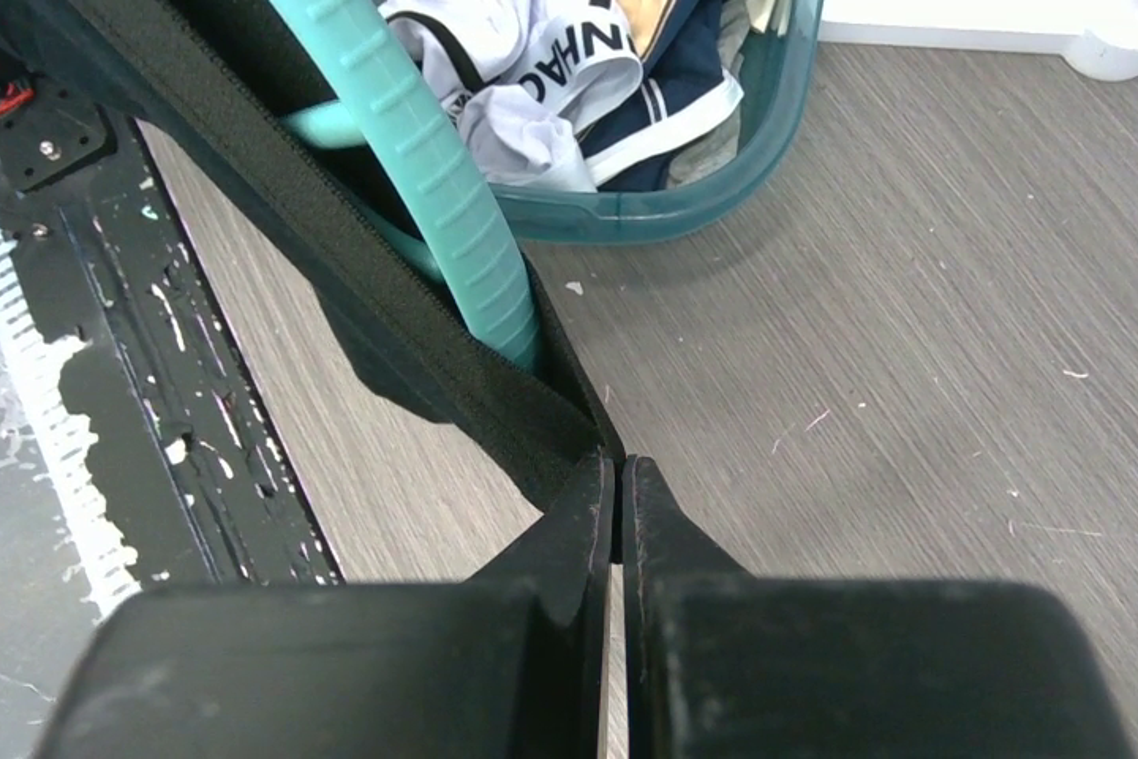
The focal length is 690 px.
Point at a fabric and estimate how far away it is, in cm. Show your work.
Location: (520, 143)
Edge pixels: (490, 87), (549, 188)
Span in pixels = √((549 - 490)² + (188 - 87)²) = 117 px
True span ≈ 5.5 cm
Depth = focal length × true span / span in pixels = 690 × 5.5 / 117 = 32.4 cm
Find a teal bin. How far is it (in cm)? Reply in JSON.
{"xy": [553, 217], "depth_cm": 32.0}
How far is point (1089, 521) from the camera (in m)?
0.34
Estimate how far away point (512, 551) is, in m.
0.09
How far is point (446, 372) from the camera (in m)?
0.13
